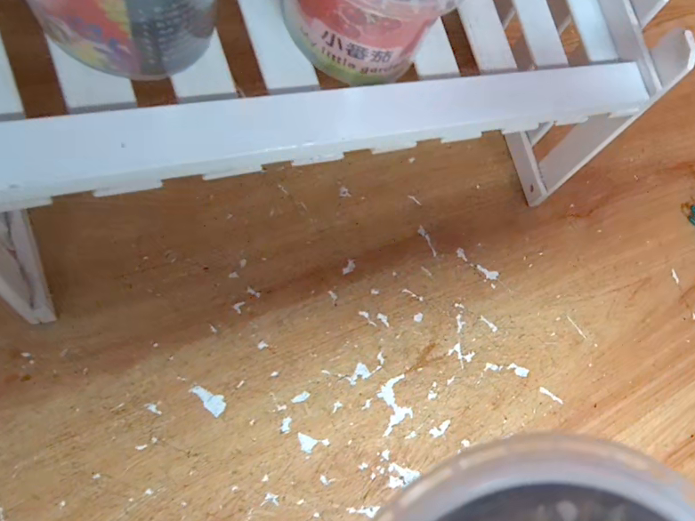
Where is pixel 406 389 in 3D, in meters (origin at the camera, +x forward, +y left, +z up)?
(0.365, -0.036, -0.073)

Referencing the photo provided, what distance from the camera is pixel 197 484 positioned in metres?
0.335

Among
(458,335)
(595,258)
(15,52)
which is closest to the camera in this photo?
(15,52)

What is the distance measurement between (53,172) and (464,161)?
259 mm

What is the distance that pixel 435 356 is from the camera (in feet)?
1.228

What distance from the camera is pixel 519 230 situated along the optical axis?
41.1cm

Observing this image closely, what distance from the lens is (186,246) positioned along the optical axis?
0.371m

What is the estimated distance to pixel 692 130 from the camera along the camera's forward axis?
472 millimetres

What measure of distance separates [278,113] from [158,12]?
0.045 metres

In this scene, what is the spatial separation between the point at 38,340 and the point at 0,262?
6.6 centimetres

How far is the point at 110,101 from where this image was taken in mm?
247

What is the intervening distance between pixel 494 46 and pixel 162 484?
258 millimetres

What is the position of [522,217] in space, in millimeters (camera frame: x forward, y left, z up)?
(415, -123, 30)

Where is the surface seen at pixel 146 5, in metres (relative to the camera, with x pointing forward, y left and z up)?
(0.214, 0.053, 0.068)

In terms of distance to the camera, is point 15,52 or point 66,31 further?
point 15,52

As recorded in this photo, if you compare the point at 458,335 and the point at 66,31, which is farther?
the point at 458,335

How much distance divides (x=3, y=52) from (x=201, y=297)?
0.146 meters

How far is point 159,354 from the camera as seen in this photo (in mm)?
352

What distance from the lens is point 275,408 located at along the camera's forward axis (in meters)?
0.351

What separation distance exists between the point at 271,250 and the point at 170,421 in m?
0.101

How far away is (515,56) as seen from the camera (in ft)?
0.982

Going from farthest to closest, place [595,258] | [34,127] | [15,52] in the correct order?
[595,258], [15,52], [34,127]

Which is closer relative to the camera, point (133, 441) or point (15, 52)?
point (15, 52)
